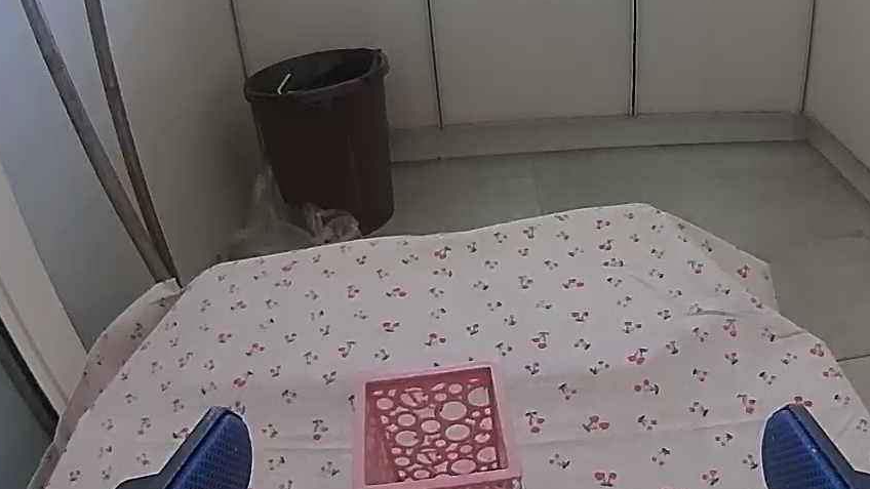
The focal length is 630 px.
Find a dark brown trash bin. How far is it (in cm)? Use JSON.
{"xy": [318, 108], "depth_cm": 95.7}
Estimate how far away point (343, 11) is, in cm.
114.5
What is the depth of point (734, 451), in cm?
38.0
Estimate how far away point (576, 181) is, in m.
1.25
